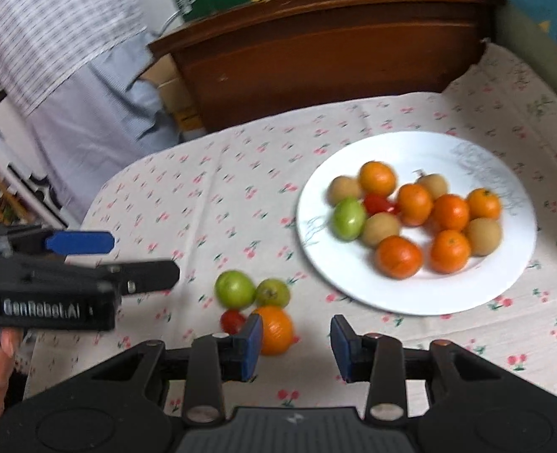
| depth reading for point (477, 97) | 30.0 cm |
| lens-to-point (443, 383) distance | 6.1 cm |
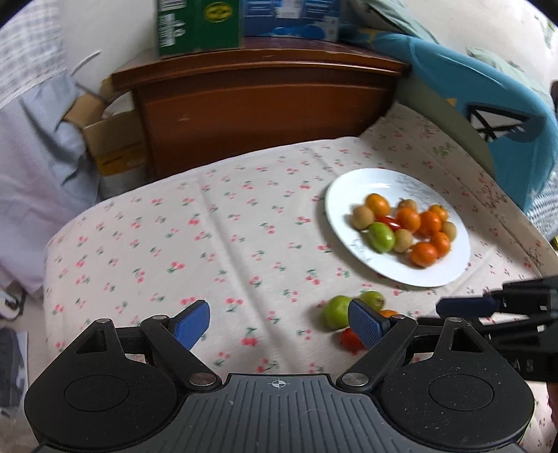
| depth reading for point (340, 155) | 40.6 cm |
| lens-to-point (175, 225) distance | 28.7 cm |
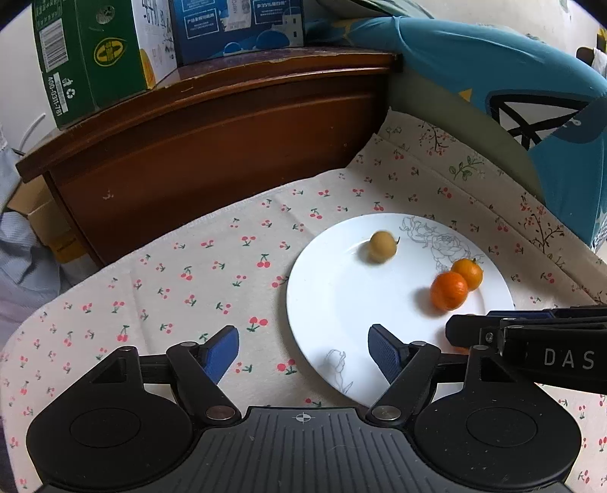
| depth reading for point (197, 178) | 31.4 cm |
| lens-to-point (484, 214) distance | 26.5 cm |
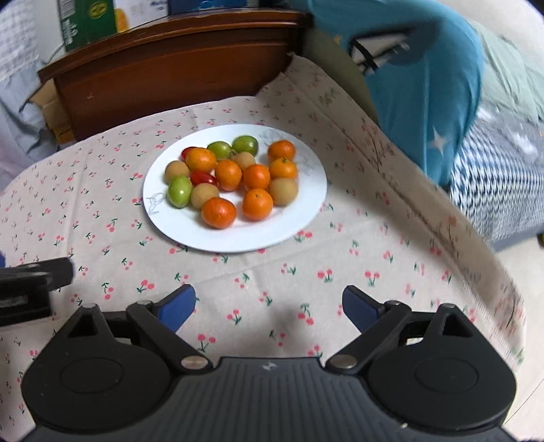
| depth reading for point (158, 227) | 22.5 cm |
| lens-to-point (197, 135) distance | 31.7 cm |
